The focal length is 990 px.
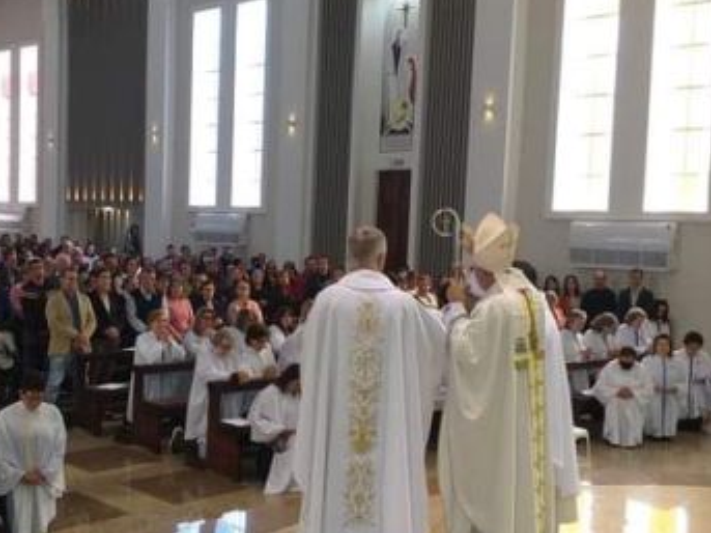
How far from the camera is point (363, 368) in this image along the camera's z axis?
15.6ft

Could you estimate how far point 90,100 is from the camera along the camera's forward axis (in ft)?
68.3

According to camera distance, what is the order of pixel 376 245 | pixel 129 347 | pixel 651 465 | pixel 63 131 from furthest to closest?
1. pixel 63 131
2. pixel 129 347
3. pixel 651 465
4. pixel 376 245

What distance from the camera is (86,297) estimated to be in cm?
941

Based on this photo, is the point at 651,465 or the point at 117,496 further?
the point at 651,465

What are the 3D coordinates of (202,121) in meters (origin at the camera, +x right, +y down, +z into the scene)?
(-2.96, -2.80, 18.84)

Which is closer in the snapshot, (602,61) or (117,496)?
(117,496)

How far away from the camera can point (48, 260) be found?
1307 centimetres

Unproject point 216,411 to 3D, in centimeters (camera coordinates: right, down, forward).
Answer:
(-109, 114, 774)

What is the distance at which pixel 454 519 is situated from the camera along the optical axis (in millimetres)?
4942

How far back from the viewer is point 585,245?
12.8 m

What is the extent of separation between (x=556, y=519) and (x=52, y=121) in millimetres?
18782

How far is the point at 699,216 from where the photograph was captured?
1200 centimetres

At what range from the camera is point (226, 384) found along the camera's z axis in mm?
7692

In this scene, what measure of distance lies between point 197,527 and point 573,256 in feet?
26.2

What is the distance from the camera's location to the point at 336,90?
52.2ft

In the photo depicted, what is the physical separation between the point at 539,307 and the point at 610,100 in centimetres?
861

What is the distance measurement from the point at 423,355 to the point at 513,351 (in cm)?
44

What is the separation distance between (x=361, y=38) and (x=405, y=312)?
1137cm

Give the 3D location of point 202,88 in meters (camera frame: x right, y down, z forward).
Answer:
(-2.95, -3.43, 18.76)

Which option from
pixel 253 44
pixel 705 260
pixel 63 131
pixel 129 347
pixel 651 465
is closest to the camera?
pixel 651 465

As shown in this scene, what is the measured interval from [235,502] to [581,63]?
28.1 feet

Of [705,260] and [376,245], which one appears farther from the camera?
[705,260]
